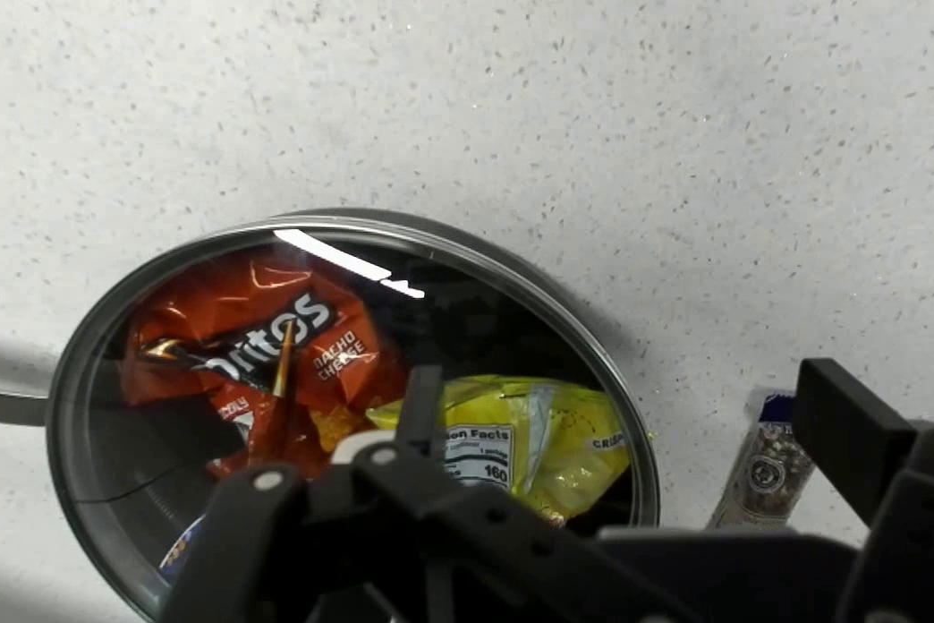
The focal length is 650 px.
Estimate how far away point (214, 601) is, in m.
0.08
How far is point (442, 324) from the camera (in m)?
0.32
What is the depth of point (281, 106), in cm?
28.9
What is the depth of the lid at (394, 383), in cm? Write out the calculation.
Physical size ≈ 25.7 cm
Opposite edges: (49, 447), (598, 346)
Apparent size = √((598 − 49)² + (447 − 346)²) = 558 px
Distance = focal length × physical size ÷ apparent size = 650 × 25.7 ÷ 558 = 29.9 cm
